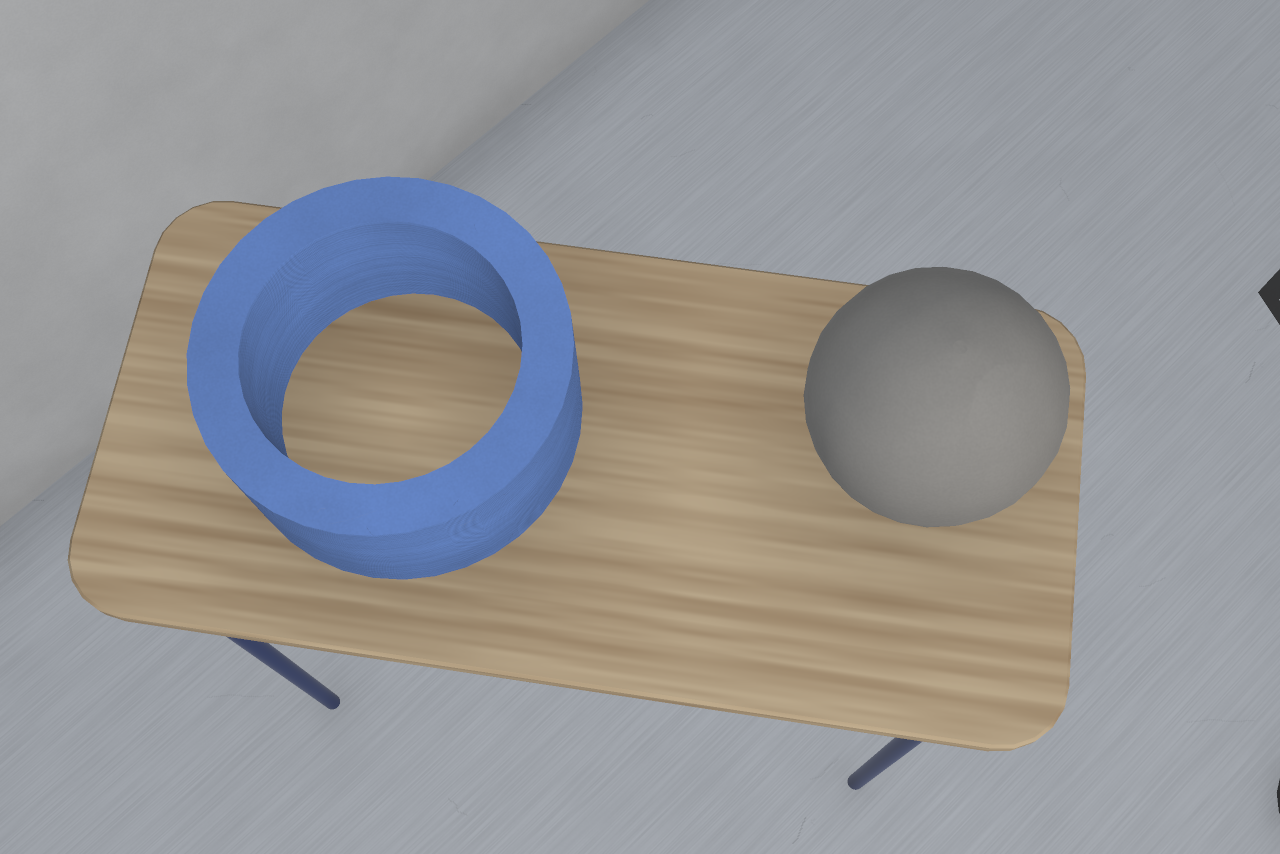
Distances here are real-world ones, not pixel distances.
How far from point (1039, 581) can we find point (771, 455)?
0.276 ft

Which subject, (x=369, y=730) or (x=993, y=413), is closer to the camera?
(x=993, y=413)

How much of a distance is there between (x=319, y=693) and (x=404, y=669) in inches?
1.95

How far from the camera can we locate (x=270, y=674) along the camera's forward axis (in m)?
0.65

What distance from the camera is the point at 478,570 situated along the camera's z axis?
0.42 m

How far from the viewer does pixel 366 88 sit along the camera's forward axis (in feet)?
2.07

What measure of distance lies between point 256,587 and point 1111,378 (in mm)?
434

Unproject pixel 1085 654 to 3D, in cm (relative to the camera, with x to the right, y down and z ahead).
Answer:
(19.7, 10.1, 64.5)

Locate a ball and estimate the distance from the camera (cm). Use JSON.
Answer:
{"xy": [937, 397], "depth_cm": 36.2}

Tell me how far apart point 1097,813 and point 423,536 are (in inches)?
14.78

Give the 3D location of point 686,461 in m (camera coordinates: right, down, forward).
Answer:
(0.014, 0.010, 0.428)

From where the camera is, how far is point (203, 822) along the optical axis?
0.62 m

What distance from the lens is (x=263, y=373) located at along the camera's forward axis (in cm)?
41.4

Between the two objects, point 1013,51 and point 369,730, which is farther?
point 1013,51

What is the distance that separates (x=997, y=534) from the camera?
16.53 inches

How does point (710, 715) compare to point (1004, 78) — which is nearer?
point (710, 715)

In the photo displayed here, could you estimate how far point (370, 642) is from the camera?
0.41 meters

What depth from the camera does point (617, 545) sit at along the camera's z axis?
0.42 m
